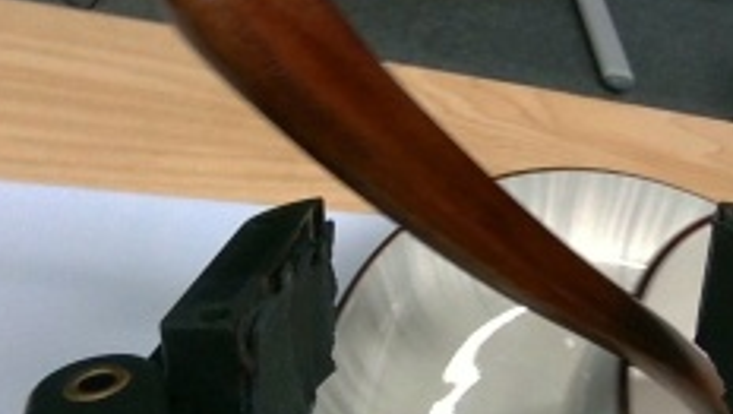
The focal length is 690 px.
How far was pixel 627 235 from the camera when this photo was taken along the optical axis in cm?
19.3

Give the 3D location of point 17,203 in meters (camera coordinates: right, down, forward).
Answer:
(-0.085, -0.001, 0.180)

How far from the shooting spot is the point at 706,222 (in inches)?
4.45

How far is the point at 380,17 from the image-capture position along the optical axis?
4.493ft

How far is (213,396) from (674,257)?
80mm

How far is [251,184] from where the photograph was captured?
22.7cm

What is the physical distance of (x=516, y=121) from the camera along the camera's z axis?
11.08 inches

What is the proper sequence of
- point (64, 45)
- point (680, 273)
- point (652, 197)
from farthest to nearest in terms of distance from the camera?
point (64, 45)
point (652, 197)
point (680, 273)

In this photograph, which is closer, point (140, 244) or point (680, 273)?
point (680, 273)

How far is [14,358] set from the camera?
15.5cm

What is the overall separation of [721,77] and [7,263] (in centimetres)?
169.4

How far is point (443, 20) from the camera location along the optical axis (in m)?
1.408

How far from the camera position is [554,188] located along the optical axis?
18.6 cm

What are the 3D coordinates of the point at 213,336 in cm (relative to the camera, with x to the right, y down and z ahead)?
(-1.5, 1.3, 6.9)

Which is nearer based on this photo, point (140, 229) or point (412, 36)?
point (140, 229)

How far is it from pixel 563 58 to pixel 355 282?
138.4 centimetres

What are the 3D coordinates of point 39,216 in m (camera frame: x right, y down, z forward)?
(-0.079, 0.003, 0.180)

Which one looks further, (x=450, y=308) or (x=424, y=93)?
(x=424, y=93)

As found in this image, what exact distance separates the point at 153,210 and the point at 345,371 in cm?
7.9

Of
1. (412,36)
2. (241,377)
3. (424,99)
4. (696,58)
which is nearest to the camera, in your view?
(241,377)

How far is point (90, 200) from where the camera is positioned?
185 mm

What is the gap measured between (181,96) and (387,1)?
122.3 cm

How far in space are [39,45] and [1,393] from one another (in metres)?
0.135
